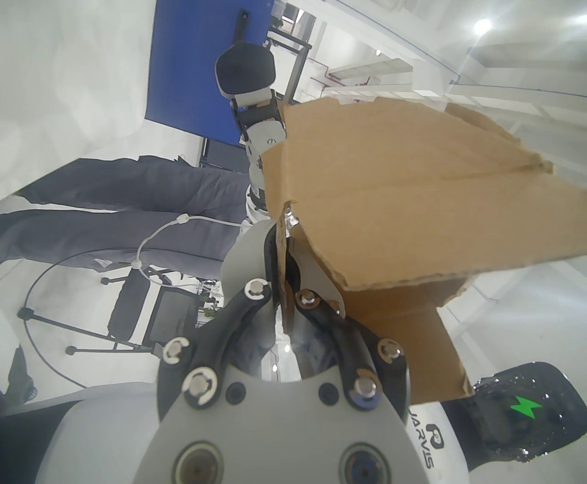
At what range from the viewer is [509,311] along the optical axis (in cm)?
376.9

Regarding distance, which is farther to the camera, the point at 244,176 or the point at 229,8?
the point at 244,176

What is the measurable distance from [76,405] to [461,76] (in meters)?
8.22

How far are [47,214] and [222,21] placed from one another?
0.74 meters

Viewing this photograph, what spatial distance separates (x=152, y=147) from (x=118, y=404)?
2423 mm

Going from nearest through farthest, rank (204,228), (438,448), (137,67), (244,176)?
(438,448)
(137,67)
(204,228)
(244,176)

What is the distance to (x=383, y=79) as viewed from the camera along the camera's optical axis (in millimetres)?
8255

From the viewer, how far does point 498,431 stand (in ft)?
1.12

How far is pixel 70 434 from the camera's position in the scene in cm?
26.0

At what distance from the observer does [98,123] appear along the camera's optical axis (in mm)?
290

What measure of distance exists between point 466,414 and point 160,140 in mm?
2918

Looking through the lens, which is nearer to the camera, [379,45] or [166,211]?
[166,211]

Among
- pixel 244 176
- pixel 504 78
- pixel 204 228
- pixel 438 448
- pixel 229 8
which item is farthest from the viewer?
pixel 504 78

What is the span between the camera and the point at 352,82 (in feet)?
29.22

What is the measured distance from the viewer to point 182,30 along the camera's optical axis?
425 mm

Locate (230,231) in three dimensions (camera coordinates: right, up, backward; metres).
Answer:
(-0.182, 0.036, -0.739)

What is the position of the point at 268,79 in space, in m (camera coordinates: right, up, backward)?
(-0.016, 0.161, -0.212)

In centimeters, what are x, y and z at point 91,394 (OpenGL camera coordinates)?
(-31.8, -25.1, -33.2)

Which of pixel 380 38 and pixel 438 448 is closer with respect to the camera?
pixel 438 448

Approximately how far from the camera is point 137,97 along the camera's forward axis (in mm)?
375

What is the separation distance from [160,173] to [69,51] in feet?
1.95

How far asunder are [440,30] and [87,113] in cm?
753.5

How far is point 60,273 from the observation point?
1.21m
